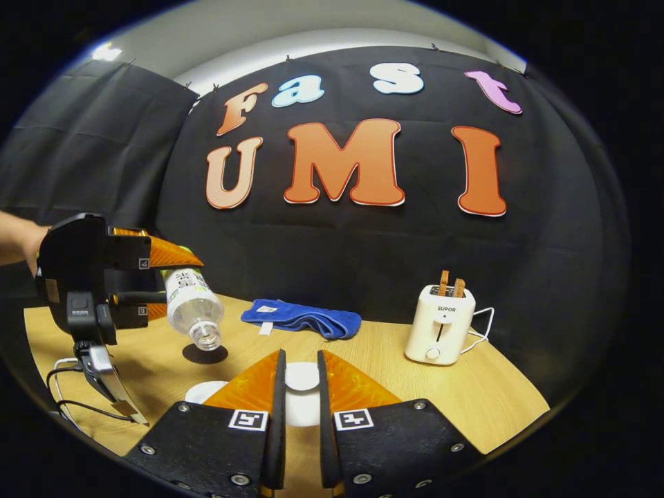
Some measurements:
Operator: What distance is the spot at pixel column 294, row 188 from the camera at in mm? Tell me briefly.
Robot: I'd estimate 630mm.
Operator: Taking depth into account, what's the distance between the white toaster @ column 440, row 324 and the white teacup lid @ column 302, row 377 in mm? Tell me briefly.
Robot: 320mm or so.
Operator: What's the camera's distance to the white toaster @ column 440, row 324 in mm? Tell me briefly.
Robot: I'd estimate 339mm.
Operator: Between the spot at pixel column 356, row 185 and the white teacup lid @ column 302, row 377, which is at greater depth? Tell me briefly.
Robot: That's the spot at pixel column 356, row 185.
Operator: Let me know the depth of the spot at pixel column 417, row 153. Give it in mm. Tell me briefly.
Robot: The camera is 511mm from the spot at pixel column 417, row 153.
